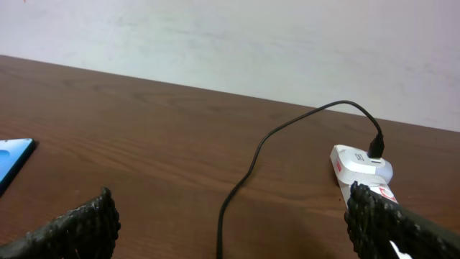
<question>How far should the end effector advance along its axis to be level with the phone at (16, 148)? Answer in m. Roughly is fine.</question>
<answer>Moving straight along its axis, the tool tip reaches the level of the phone at (16, 148) after 0.23 m.</answer>
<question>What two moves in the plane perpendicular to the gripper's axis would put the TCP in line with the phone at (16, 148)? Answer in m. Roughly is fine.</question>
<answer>The in-plane displacement from the gripper axis to the phone at (16, 148) amounts to 0.32 m left and 0.10 m down.</answer>
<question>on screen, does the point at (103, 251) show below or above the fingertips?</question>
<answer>In the picture, the point at (103, 251) is below the fingertips.</answer>
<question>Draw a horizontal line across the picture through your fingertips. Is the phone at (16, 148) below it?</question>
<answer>No.</answer>
